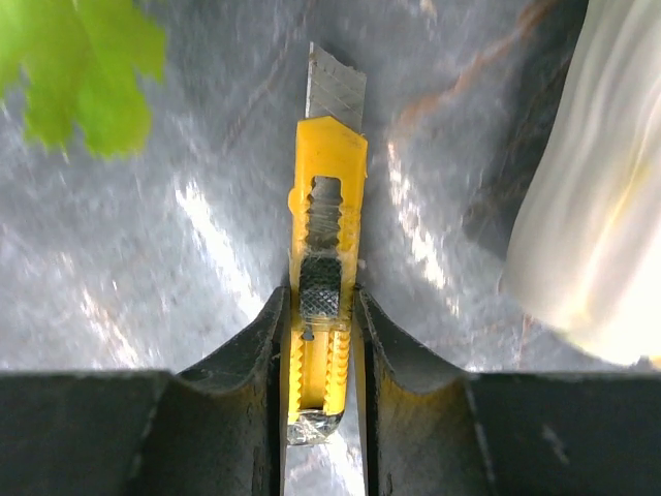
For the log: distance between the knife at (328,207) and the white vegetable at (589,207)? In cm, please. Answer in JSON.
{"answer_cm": 7.1}
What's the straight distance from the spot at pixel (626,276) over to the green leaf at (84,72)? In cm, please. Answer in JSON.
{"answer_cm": 13.0}
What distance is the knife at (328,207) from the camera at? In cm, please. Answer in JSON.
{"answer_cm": 13.0}
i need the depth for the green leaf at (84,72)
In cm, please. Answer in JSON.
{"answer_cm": 8.2}
